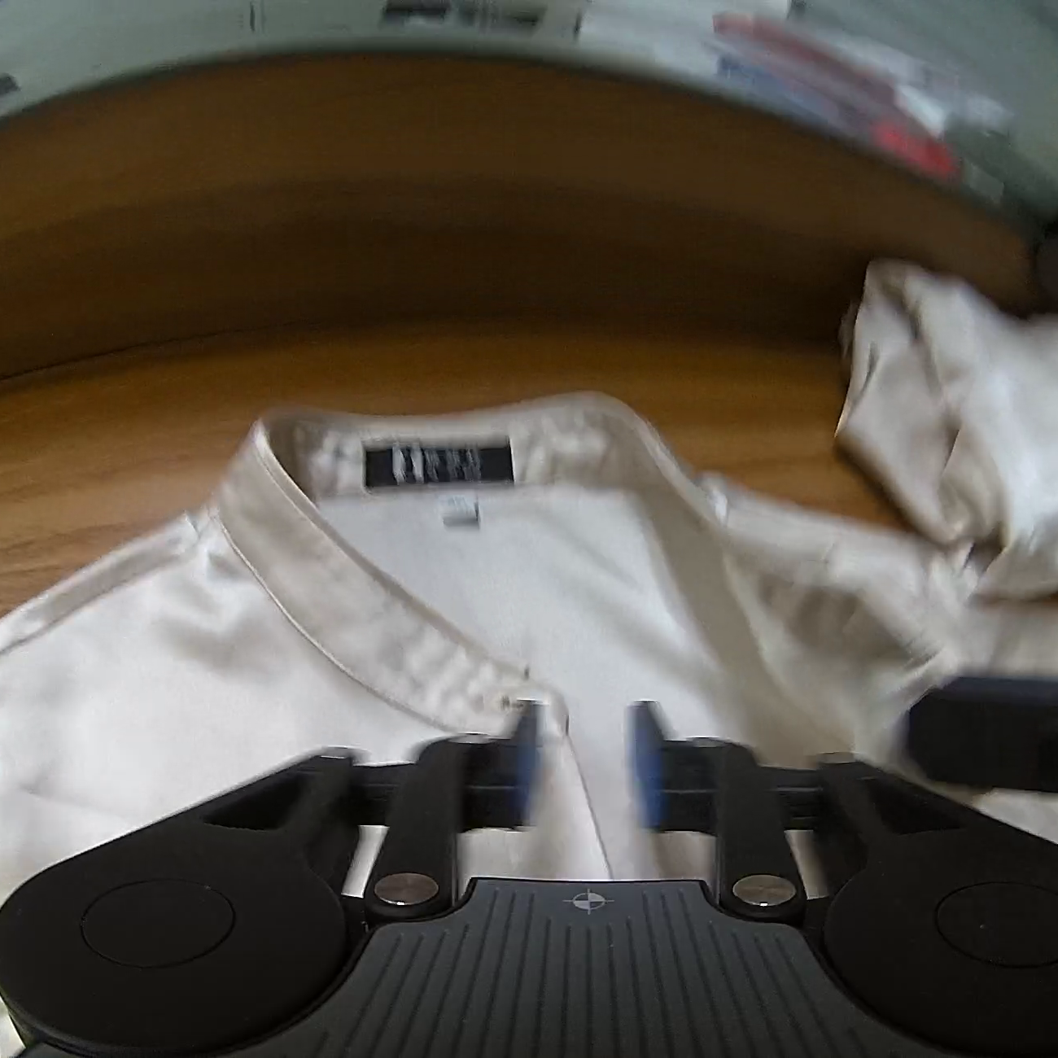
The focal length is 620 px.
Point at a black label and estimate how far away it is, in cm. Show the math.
Location: (438, 465)
Endpoints: (362, 466), (512, 460)
Size in the image = √((512 − 362)² + (466 − 460)²) = 150 px
Physical size ≈ 5.4 cm
Distance = focal length × physical size / size in the image = 620 × 5.4 / 150 = 22.3 cm
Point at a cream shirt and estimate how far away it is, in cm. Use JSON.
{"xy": [187, 717], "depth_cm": 14.7}
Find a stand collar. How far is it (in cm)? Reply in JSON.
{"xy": [368, 570], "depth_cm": 16.5}
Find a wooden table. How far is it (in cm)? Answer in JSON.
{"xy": [90, 481], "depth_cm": 17.2}
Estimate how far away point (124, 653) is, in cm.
14.7
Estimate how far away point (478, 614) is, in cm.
18.9
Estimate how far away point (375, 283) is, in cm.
22.8
